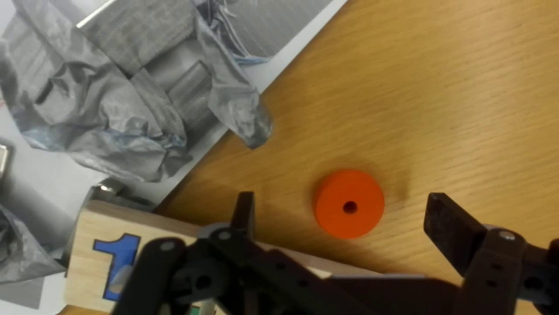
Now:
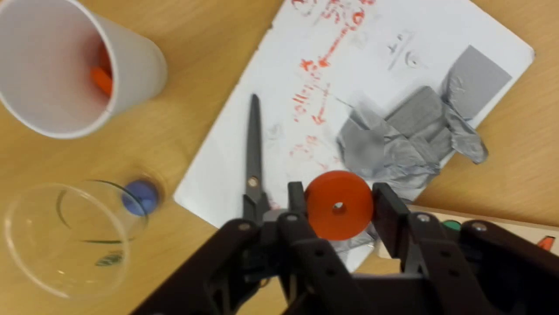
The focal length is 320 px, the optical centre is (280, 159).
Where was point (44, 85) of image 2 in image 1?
out of view
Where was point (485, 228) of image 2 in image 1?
on the gripper
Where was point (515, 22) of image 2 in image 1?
out of view
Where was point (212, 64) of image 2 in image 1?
out of view
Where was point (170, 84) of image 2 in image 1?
out of view
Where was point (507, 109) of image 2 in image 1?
[334, 55]
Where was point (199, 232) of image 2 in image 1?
out of view
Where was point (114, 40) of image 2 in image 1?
out of view
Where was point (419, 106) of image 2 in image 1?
[149, 9]
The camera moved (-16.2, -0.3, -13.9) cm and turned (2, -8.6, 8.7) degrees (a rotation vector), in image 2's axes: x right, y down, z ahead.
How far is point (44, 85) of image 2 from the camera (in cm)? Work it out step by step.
Same point in image 1: out of view, so can't triangulate
Depth ≈ 23.4 cm
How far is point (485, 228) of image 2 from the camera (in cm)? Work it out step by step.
Same point in image 1: it moves with the camera, so can't triangulate
Depth ≈ 11.7 cm
